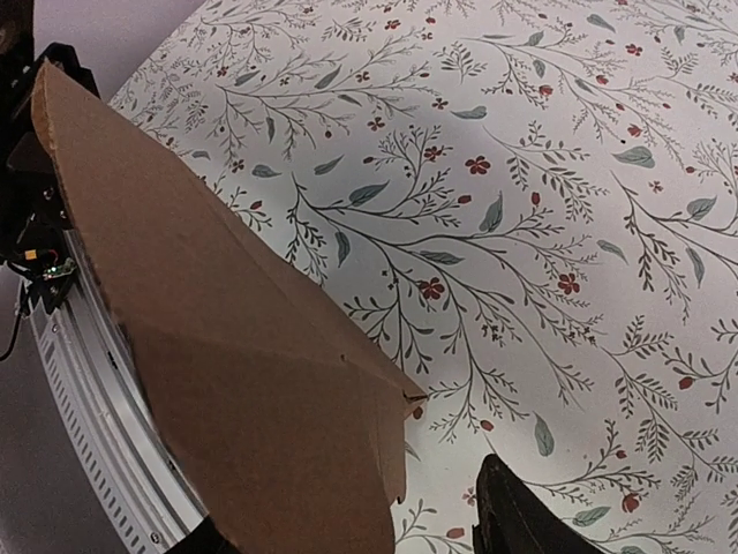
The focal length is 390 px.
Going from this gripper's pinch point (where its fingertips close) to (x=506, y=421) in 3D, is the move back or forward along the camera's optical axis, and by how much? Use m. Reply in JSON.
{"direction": "forward", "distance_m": 0.119}

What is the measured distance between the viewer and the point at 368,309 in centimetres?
25.9

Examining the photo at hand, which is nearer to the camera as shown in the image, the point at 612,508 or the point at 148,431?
the point at 612,508

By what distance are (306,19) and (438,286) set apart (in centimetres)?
35.8

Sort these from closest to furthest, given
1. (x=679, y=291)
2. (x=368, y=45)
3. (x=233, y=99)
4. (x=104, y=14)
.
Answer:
(x=679, y=291), (x=368, y=45), (x=233, y=99), (x=104, y=14)

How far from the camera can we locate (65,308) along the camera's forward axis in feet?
1.21

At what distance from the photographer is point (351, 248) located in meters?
0.28

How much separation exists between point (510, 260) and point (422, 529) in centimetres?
17.8

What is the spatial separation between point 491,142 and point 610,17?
0.21m

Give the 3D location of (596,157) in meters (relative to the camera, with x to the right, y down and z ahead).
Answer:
(0.162, -0.084, 0.242)

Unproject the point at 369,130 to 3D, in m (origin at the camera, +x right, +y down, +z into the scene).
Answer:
(-0.001, -0.116, 0.306)

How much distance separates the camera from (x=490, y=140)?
0.27 metres

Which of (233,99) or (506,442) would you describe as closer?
(506,442)

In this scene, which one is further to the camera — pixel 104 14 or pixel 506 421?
pixel 104 14

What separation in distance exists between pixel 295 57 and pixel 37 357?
47.9 cm

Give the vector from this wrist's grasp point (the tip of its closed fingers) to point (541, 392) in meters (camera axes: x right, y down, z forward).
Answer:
(0.100, 0.017, 0.118)

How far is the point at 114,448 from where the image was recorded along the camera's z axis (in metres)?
0.29

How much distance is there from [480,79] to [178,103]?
0.35 m

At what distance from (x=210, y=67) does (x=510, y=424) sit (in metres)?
0.49

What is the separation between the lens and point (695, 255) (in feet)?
0.66

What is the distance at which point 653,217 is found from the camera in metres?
0.22

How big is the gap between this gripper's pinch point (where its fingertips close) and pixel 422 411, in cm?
14.2

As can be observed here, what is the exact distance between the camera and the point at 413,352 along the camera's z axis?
0.24 meters

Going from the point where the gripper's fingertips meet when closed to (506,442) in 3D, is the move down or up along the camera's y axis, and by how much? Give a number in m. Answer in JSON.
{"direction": "down", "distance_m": 0.046}

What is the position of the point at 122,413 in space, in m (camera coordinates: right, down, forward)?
(-0.228, 0.128, 0.297)

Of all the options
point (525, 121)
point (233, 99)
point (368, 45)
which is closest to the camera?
point (525, 121)

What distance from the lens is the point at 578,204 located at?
0.777 feet
